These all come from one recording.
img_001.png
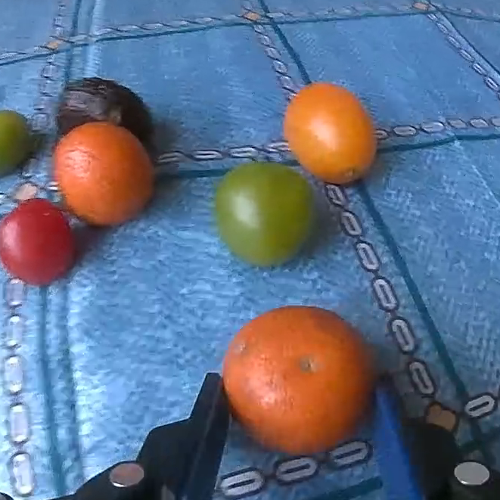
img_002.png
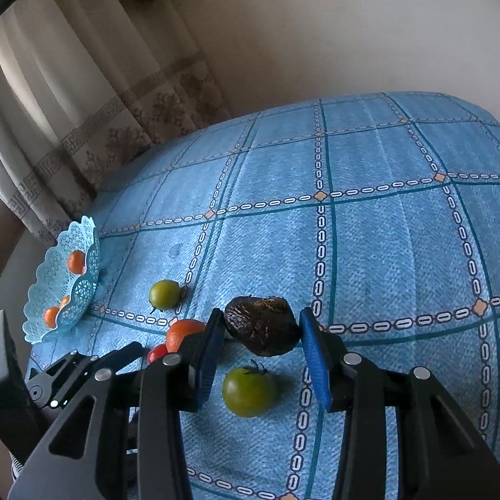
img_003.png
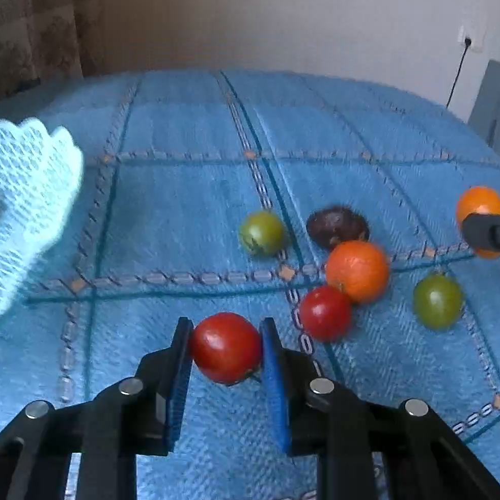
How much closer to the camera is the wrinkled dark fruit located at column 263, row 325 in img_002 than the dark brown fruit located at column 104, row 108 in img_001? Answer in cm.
5.2
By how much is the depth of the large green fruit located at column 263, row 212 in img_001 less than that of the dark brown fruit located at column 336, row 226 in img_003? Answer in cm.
3.8
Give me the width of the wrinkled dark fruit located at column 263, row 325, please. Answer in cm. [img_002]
3.5
